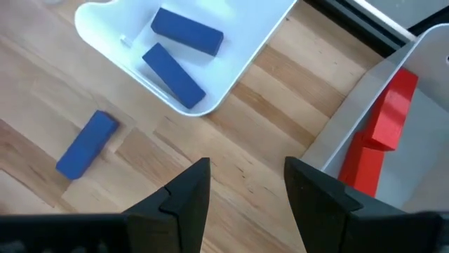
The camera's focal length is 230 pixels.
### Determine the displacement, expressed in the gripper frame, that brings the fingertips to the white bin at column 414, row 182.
Estimate: 20.3 centimetres right, 9.5 centimetres down and 12.5 centimetres forward.

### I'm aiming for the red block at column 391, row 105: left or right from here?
Confirmed: right.

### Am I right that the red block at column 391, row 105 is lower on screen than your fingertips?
No.

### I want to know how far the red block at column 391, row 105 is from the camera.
That's 23.7 centimetres.

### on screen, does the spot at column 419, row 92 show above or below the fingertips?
In the photo, the spot at column 419, row 92 is above the fingertips.

